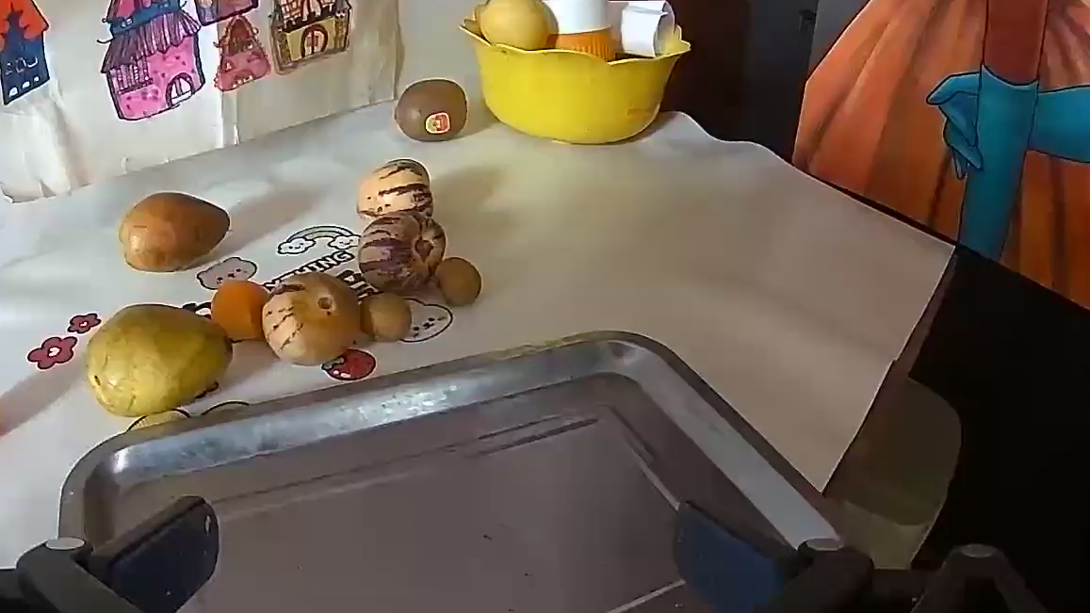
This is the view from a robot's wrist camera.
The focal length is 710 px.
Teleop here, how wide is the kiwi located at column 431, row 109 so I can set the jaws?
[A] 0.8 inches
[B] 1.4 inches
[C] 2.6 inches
[C]
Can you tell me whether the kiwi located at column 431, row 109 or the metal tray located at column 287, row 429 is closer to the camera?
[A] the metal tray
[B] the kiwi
[A]
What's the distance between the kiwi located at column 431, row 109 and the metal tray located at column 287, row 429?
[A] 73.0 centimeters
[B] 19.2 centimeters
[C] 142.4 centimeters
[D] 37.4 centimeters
[D]
